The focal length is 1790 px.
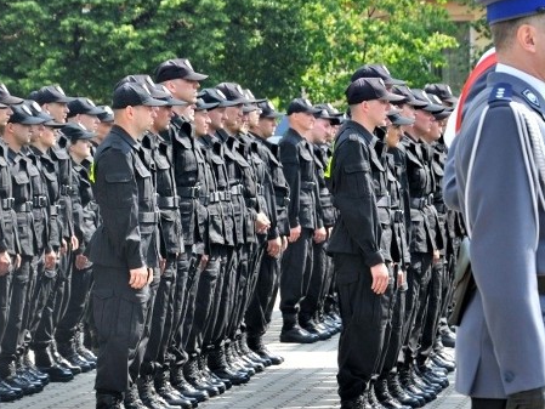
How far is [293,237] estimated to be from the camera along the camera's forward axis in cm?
1668

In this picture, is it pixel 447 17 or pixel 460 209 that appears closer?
pixel 460 209

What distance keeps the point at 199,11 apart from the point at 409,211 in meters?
24.5

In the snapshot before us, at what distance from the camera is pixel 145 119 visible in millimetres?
10935

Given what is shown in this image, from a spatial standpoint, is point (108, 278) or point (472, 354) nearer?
point (472, 354)

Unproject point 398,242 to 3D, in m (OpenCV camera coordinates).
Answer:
(0.79, 0.24, 11.30)

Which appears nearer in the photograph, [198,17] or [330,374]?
[330,374]

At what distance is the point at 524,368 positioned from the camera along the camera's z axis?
4.97m

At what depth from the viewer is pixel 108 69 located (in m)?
36.7

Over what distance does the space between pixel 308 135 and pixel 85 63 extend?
1908cm

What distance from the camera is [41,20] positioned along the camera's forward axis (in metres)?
36.0

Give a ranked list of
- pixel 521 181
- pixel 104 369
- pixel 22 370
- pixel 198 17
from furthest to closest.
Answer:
pixel 198 17 → pixel 22 370 → pixel 104 369 → pixel 521 181

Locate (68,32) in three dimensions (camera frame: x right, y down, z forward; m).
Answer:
(-4.14, -3.50, 36.27)

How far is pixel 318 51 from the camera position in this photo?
36558 millimetres

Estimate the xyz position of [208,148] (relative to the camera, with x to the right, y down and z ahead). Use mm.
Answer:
(-474, -411, 13186)

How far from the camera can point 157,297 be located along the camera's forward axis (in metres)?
11.5

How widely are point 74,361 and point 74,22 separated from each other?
21.9m

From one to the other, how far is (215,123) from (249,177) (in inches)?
21.4

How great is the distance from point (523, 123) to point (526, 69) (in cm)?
27

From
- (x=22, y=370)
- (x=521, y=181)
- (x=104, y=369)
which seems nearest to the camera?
(x=521, y=181)

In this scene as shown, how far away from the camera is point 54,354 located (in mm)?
14214

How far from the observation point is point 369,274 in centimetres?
1077

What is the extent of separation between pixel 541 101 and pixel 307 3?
31485 millimetres
